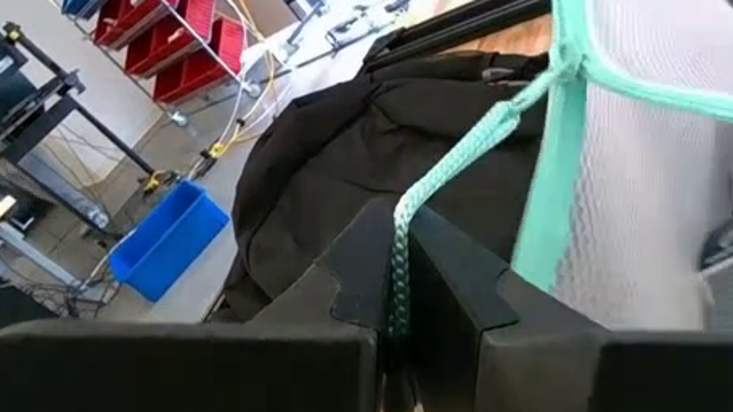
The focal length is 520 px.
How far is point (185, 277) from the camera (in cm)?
257.7
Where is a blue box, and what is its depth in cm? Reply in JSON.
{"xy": [155, 255], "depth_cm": 256.3}
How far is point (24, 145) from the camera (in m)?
3.132
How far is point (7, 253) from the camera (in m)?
3.001
